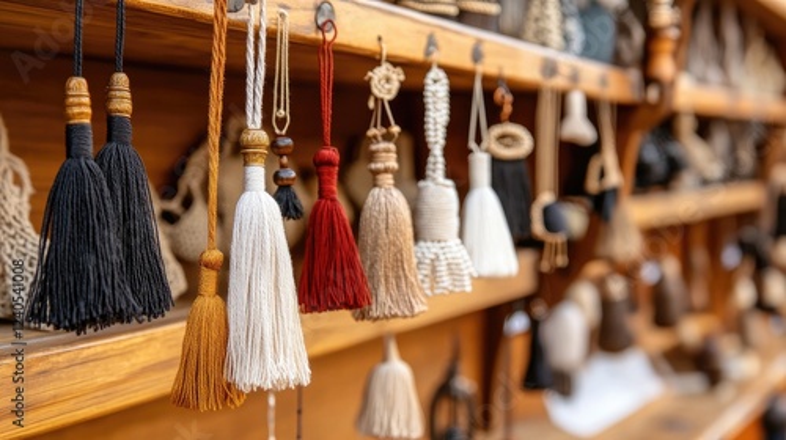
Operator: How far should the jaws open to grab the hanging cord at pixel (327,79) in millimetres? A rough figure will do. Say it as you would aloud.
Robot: eight millimetres
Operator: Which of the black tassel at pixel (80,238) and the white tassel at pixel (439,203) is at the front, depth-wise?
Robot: the black tassel
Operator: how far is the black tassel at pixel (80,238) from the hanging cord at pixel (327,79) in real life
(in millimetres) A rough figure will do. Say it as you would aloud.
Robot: two hundred seven millimetres
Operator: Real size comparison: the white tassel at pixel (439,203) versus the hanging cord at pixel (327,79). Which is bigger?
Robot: the white tassel
